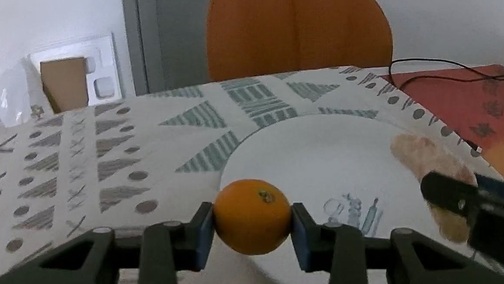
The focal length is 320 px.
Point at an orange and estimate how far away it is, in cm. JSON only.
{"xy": [251, 211], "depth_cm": 13.3}
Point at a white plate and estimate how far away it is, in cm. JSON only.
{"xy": [335, 164], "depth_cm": 29.1}
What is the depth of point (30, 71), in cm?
125.4
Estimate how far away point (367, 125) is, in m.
0.305
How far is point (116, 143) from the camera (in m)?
0.333
